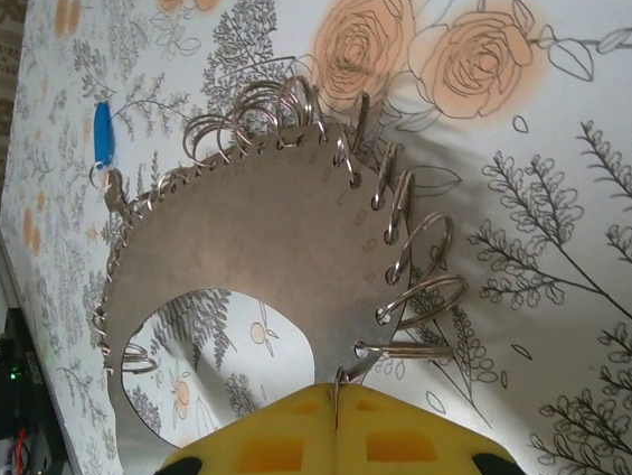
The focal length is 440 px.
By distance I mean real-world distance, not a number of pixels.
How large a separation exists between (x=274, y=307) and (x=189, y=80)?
0.132 metres

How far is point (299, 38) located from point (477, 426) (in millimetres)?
133

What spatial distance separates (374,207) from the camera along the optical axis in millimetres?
112

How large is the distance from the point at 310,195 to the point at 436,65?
0.049m

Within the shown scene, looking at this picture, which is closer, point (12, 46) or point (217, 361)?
point (217, 361)

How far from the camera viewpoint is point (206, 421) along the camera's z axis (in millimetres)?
190

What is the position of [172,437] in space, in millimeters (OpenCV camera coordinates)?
(-69, 96, 211)

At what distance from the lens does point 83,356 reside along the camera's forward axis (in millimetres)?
309

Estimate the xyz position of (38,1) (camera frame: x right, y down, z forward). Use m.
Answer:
(-0.273, -0.232, 0.435)

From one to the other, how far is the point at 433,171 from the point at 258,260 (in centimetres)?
6.0

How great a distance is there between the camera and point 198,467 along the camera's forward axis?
0.062m

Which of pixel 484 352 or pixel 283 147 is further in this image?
pixel 283 147

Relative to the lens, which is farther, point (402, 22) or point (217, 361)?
point (217, 361)

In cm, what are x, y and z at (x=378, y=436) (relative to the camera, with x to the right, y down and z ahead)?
(1.0, 3.2, 7.0)

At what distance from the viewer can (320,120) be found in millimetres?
138

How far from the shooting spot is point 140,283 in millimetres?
189

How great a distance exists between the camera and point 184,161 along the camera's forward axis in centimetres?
21.1

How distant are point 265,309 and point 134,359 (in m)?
0.117

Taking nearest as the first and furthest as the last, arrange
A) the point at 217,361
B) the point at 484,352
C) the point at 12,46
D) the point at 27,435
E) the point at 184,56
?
the point at 484,352 → the point at 217,361 → the point at 184,56 → the point at 27,435 → the point at 12,46

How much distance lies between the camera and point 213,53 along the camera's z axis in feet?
0.640

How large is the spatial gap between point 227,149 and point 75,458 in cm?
28.5

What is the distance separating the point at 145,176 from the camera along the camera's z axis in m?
0.242

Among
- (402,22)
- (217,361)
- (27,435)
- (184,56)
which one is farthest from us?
(27,435)
